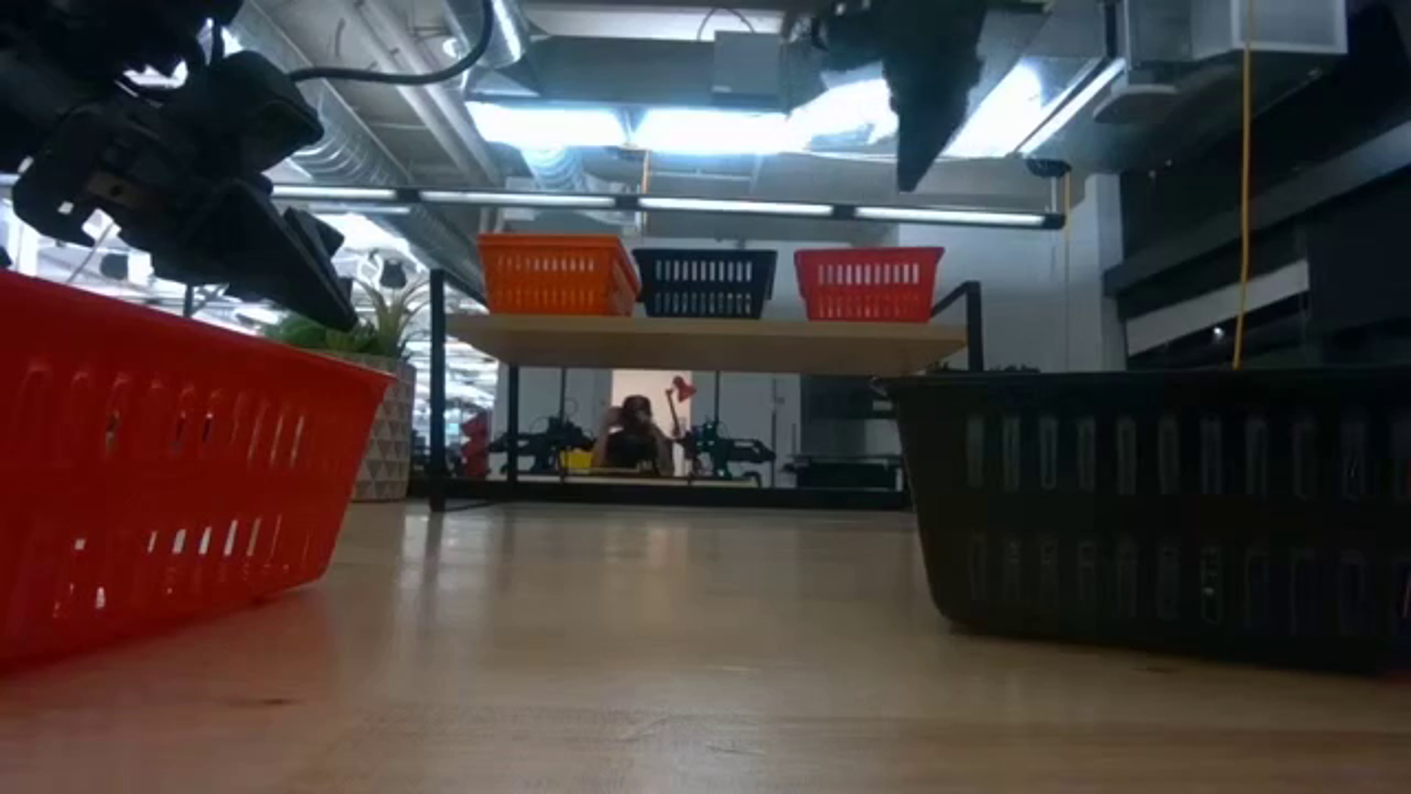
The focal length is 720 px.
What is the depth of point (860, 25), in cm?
51.3
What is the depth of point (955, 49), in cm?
48.4
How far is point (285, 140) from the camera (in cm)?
39.2
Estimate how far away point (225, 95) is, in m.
0.35
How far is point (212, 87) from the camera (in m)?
0.35
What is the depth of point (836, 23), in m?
0.52
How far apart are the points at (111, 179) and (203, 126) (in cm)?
6.9
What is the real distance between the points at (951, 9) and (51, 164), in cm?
45.8
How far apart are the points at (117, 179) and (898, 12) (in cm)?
42.1
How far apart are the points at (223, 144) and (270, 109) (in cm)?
3.0
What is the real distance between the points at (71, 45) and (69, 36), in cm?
0.5
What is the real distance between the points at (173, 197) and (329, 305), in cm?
7.9
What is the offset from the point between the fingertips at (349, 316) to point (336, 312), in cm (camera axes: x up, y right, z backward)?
0.1, -0.2, 0.9
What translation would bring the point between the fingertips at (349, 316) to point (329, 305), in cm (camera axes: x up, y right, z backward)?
0.5, -0.5, 1.0
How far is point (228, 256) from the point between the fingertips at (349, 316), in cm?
6.1
